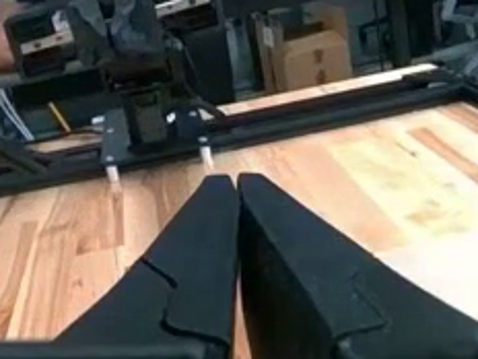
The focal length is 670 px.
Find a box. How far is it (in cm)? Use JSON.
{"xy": [303, 56], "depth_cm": 339.4}
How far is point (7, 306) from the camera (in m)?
0.518
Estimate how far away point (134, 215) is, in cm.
63.7
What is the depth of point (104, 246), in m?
0.588
